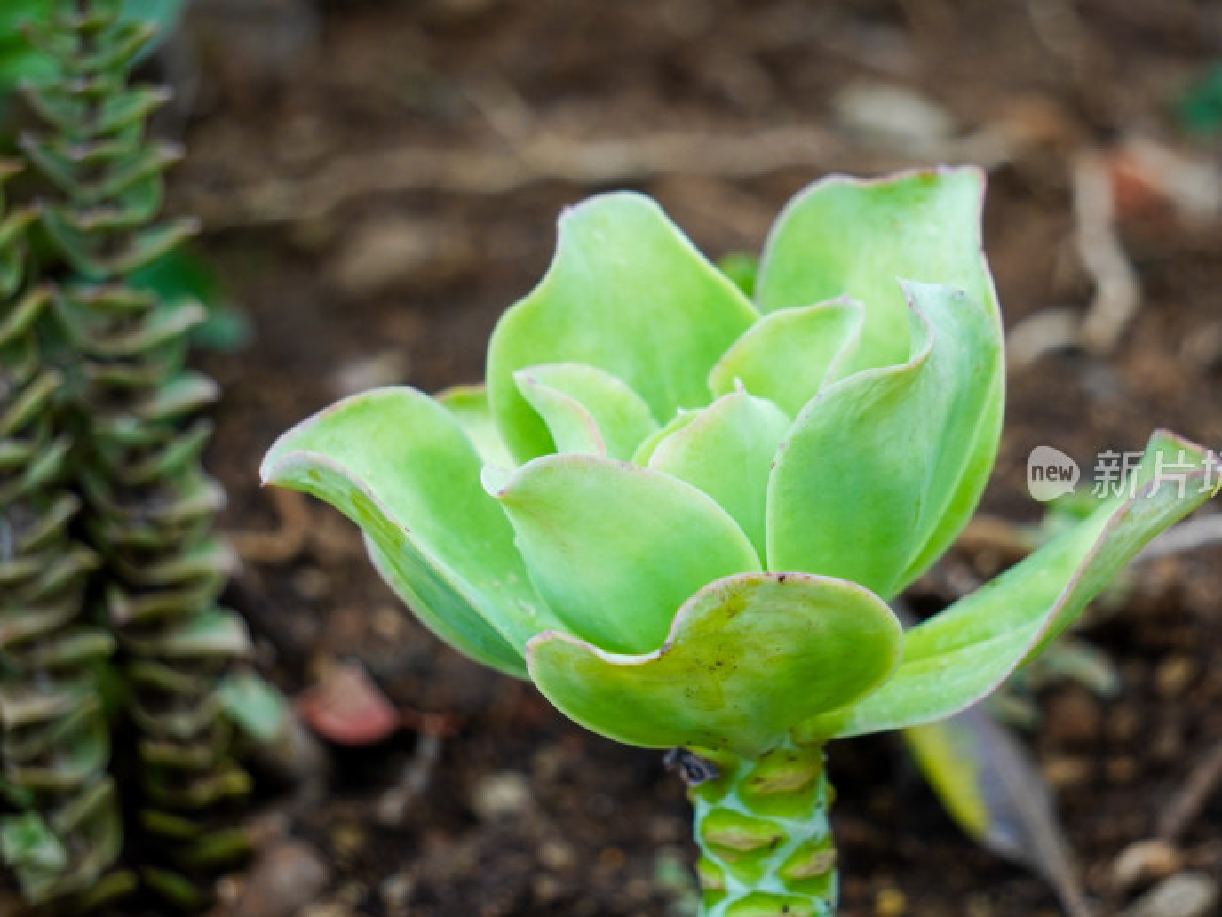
Determine whether the succulent rosette @ (732, 503) is located at a distance greater than 400 millimetres from the camera. (Y/N)
N.
What distance is the dried twig @ (555, 166) from the camera at?
666 millimetres.
So how far away from us is pixel (551, 105) in this picture?
699 millimetres.
In three-dimensional space, how far apart are the dried twig @ (555, 166) and the succulent rosette @ (732, 503)?
349 millimetres.
